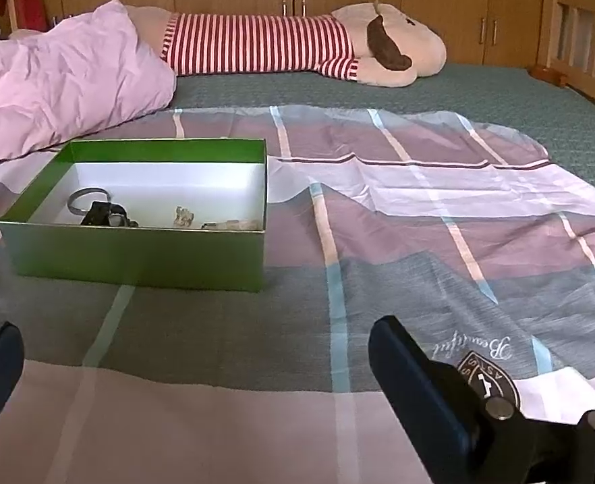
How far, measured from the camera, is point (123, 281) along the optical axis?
1.274ft

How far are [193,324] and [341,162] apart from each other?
14.27 inches

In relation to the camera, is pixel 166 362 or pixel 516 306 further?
pixel 516 306

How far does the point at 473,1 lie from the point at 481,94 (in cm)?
52.1

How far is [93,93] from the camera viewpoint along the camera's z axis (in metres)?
0.65

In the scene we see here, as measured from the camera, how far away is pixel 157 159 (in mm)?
520

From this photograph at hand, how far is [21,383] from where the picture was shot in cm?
27.7

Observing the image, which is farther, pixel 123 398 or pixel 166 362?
pixel 166 362

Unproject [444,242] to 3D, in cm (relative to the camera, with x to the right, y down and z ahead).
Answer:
(18.0, 0.3, 48.5)

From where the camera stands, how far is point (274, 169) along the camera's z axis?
589mm

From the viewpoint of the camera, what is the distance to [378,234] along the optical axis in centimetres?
46.4

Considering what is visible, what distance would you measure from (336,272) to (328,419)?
0.17 m

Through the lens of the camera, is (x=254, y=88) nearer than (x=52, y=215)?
No

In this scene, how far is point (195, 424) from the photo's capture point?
28.2 cm

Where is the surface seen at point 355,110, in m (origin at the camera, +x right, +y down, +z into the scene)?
(0.121, -0.254, 0.789)

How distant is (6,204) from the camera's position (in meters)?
0.48

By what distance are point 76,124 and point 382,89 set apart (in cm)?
72.6

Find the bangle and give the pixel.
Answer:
(89, 198)
